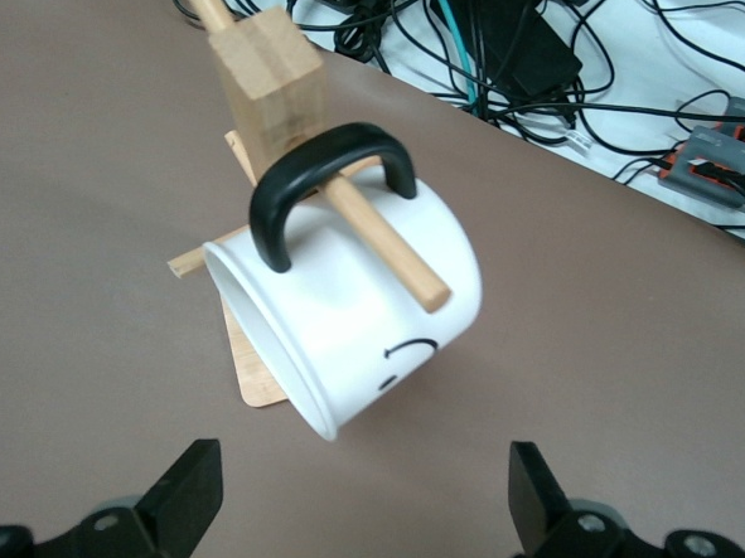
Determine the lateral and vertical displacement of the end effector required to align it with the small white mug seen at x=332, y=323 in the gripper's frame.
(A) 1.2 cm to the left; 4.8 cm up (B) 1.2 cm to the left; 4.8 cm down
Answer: A
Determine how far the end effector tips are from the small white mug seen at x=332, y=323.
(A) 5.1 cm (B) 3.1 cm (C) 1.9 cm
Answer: A
